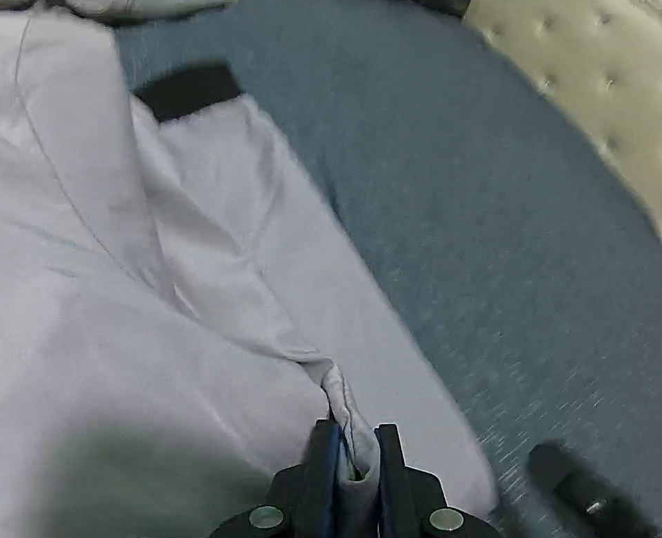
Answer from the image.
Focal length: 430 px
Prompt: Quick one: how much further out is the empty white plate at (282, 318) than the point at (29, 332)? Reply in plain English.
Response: There isn't an empty white plate in this view.

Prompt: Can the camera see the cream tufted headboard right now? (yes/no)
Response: Yes.

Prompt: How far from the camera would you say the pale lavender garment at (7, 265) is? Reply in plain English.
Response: About 108 millimeters from the camera.

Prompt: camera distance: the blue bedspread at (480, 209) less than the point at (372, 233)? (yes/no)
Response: No.

